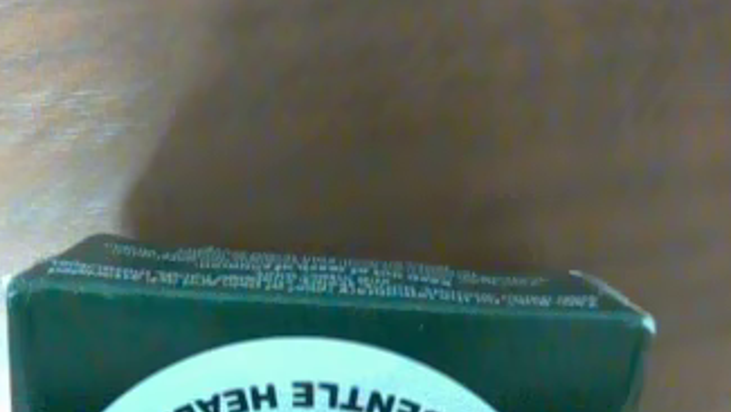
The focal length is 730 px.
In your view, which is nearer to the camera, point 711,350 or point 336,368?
point 336,368

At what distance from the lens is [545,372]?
68 mm

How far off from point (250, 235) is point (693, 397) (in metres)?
0.065

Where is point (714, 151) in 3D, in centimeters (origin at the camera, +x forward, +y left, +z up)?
(9.7, -4.4, 0.7)

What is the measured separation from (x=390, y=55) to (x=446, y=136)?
13mm

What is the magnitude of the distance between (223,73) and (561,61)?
4.3 cm

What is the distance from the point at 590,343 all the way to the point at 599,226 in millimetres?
33

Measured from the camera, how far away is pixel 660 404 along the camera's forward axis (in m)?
0.102

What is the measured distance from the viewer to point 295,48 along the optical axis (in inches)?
3.74

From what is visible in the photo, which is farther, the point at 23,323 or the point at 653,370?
the point at 653,370

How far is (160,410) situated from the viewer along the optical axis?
66 mm

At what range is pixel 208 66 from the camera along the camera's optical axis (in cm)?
9.5

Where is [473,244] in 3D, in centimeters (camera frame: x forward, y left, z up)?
(9.9, -1.4, -0.5)

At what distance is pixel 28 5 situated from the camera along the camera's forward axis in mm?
94

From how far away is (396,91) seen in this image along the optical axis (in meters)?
0.096

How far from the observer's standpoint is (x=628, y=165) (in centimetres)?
9.7

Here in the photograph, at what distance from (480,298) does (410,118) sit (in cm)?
3.2

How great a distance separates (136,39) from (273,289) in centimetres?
4.5

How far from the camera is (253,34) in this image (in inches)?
3.72

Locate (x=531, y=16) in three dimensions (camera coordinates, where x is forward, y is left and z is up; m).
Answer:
(0.094, -0.021, 0.024)

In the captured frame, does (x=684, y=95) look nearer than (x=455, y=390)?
No
